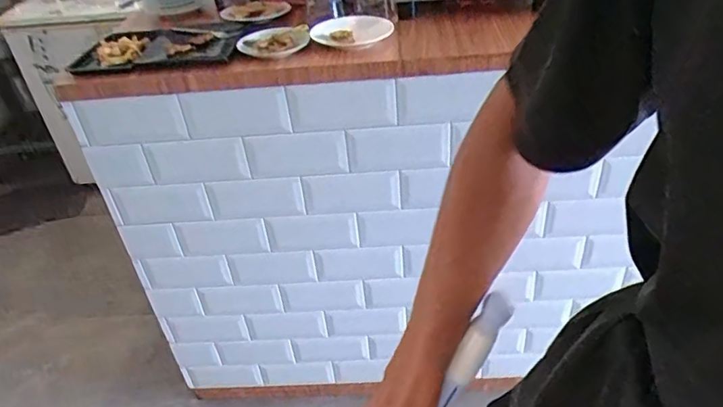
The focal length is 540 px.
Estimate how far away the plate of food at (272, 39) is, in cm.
103.5
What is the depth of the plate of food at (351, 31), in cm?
103.6
